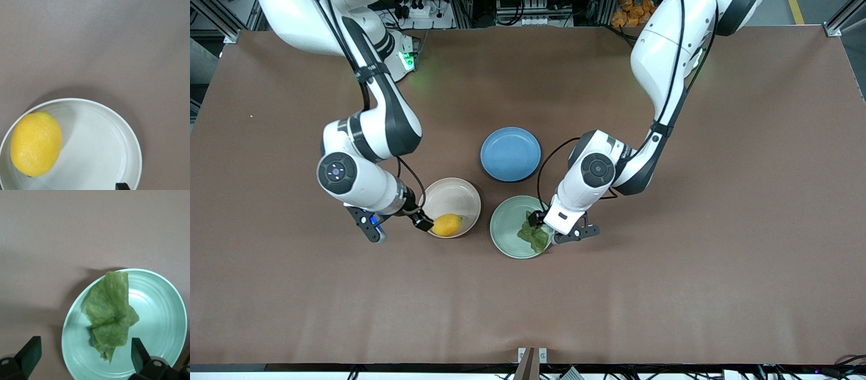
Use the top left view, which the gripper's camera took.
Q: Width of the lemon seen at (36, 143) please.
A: 2.5 inches
